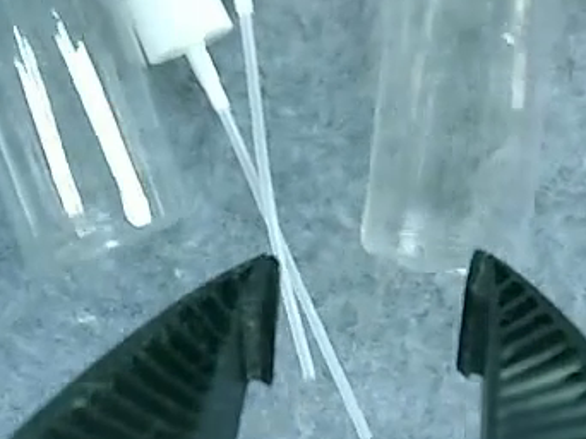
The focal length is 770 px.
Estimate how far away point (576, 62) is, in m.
0.215
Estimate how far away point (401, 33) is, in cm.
20.9
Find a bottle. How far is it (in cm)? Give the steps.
Pixel: (470, 19)
Endpoints: (379, 26), (550, 40)
Size in the image = √((550 - 379)² + (40 - 26)²) = 172 px
True size ≈ 4.8 cm
Distance from the camera = focal length · true size / size in the image = 770 · 4.8 / 172 = 21.5 cm
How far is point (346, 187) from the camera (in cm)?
21.1
